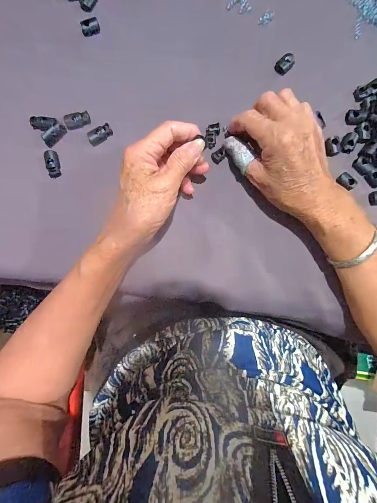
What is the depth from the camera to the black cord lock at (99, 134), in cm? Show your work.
Opposite edges: (88, 141), (111, 128)
Actual size parallel to the image plane ≈ 3.0 cm
Apparent size = √((111 - 88)² + (141 - 128)²) = 26 px
Focal length ≈ 260 px
Depth = focal length × actual size / apparent size = 260 × 3.0 / 26 = 30.0 cm
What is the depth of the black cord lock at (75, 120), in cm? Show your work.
Opposite edges: (64, 123), (90, 116)
Actual size parallel to the image plane ≈ 3.1 cm
Apparent size = √((90 - 64)² + (123 - 116)²) = 27 px
Depth = focal length × actual size / apparent size = 260 × 3.1 / 27 = 29.9 cm
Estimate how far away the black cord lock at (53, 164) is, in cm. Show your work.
Opposite edges: (49, 149), (55, 178)
Actual size parallel to the image plane ≈ 3.4 cm
Apparent size = √((55 - 49)² + (178 - 149)²) = 30 px
Depth = focal length × actual size / apparent size = 260 × 3.4 / 30 = 29.5 cm
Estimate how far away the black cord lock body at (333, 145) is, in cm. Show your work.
Opposite edges: (333, 136), (333, 156)
Actual size parallel to the image plane ≈ 2.3 cm
Apparent size = 156 - 136 = 20 px
Depth = focal length × actual size / apparent size = 260 × 2.3 / 20 = 29.9 cm
